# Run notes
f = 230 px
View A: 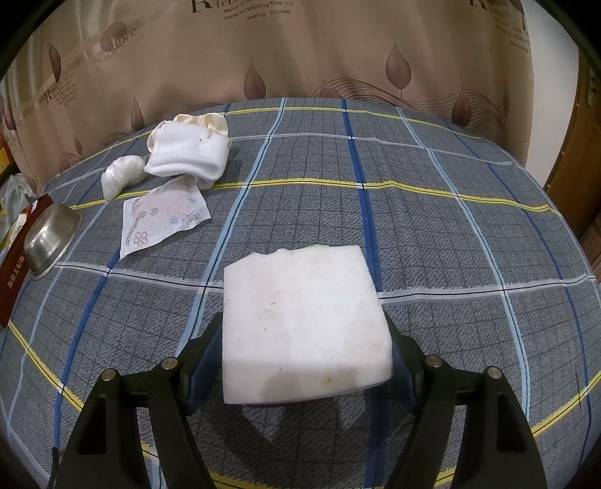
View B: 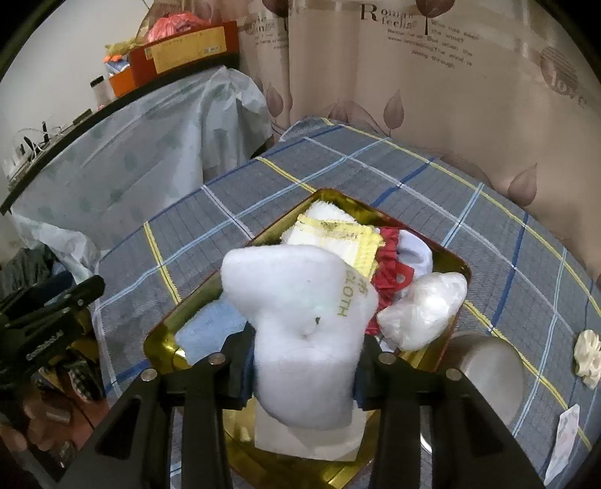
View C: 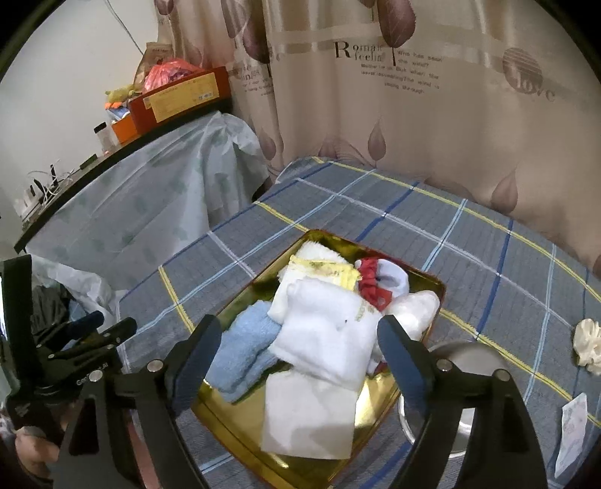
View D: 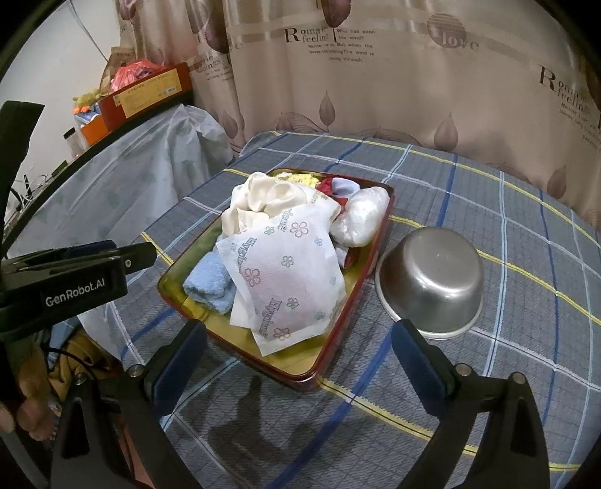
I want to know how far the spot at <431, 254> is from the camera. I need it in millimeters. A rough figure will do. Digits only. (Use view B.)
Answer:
178
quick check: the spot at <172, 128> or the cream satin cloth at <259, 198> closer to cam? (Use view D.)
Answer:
cream satin cloth at <259, 198>
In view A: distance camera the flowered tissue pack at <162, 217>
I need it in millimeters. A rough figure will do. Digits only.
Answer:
162
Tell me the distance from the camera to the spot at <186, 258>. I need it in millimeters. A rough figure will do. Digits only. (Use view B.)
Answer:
247
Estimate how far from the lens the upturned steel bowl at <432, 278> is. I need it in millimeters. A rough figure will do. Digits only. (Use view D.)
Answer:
171
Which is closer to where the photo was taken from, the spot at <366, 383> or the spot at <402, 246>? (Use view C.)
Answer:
spot at <366, 383>
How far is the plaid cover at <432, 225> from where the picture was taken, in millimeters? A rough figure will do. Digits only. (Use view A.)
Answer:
159
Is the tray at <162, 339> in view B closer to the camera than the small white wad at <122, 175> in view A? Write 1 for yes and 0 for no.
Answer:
1
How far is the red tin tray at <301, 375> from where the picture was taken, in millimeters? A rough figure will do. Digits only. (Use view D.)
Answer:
130
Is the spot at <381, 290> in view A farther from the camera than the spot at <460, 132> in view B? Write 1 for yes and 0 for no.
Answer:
0
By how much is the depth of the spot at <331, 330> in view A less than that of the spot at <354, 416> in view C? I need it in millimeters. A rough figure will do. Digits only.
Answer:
46
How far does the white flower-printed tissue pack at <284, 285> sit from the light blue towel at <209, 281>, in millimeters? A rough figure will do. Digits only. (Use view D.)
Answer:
89
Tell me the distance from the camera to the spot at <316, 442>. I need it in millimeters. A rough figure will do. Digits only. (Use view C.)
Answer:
126
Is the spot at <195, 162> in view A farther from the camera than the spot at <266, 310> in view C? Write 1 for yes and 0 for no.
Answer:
0
